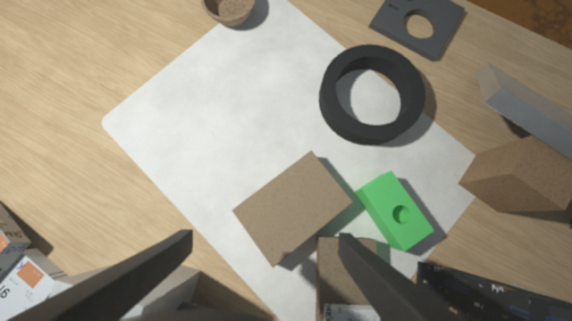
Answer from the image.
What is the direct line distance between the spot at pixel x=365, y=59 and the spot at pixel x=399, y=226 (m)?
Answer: 0.173
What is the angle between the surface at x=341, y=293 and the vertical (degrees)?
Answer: 90
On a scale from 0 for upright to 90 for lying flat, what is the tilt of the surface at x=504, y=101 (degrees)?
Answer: 37
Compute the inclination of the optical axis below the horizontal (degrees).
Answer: 77
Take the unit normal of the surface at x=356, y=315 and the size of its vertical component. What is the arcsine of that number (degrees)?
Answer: 79
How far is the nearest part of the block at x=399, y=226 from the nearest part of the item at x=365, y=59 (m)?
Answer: 0.032
